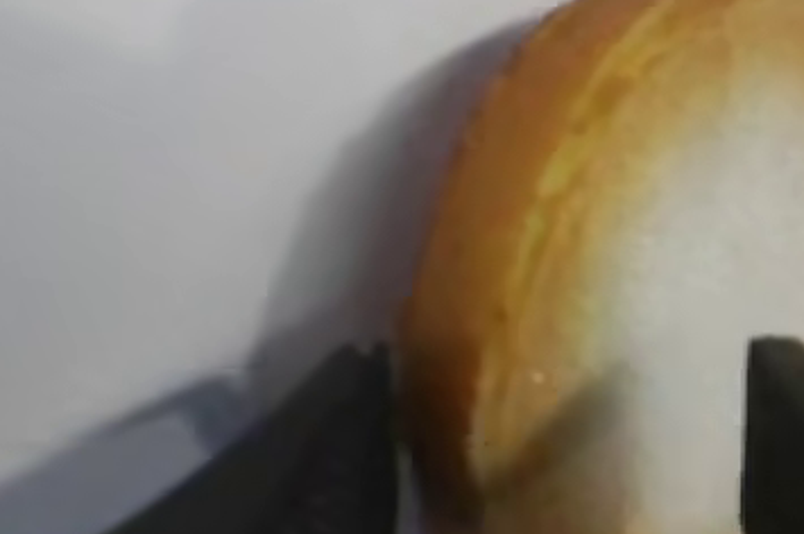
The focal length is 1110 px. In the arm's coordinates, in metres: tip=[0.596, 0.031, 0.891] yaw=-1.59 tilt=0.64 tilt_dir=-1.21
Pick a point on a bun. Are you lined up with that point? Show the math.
Bun: at (671, 286)
Where the gripper would land if lowered straight down: (568, 464)
Gap right in the image: about 0.014 m
Gap up in the image: about 0.018 m
Image right, in the arm's axes = (cos(yaw), sin(yaw)) = (cos(-1.59), sin(-1.59)) = (-0.019, -1.000)
Image up, in the arm's axes = (-sin(yaw), cos(yaw)) = (1.000, -0.019)
Move = gap right * image right + gap up * image up = 0.014 * (-0.019, -1.000) + 0.018 * (1.000, -0.019) = (0.018, -0.014) m
New position = tip + move = (0.596, 0.031) + (0.018, -0.014) = (0.614, 0.017) m
Length of the move = sqrt(0.018^2 + (-0.014)^2) = 0.023 m
Lined up (within 0.02 m)? 0.023 >= 0.02, so no
